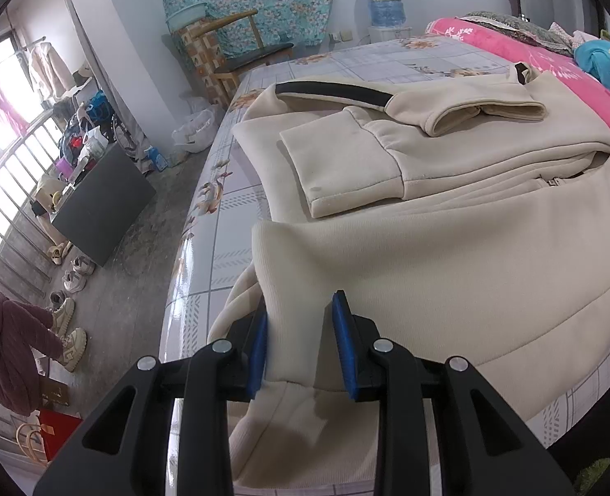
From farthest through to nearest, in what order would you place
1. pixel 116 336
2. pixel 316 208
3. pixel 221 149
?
pixel 116 336 → pixel 221 149 → pixel 316 208

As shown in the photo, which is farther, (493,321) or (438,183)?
(438,183)

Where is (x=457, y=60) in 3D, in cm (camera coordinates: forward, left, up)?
(32.5, -30.3, 36.5)

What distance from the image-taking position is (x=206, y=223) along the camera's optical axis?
0.680ft

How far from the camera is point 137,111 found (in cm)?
121.3

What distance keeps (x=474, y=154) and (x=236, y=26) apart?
1.989 m

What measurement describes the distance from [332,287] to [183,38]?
1967mm

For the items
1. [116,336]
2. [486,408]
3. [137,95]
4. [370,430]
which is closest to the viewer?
[486,408]

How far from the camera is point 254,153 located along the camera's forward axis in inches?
8.48

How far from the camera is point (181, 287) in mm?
176

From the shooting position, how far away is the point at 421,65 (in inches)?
12.86

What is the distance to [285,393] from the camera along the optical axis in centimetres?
10.2

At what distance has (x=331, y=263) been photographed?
0.134 meters

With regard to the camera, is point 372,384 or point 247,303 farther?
point 247,303

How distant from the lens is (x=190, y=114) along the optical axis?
147.5 cm

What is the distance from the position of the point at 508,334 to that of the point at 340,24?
212.4 centimetres

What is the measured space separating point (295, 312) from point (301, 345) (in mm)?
16

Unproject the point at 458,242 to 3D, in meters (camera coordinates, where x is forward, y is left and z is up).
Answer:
(0.122, -0.085, 0.002)

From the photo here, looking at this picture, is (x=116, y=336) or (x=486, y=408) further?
(x=116, y=336)

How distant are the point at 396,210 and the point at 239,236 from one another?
11.3cm

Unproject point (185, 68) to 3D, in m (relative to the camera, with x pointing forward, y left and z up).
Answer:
(1.403, 0.916, 1.350)

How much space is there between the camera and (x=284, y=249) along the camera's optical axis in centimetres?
13.6

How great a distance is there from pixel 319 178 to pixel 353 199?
3.1cm
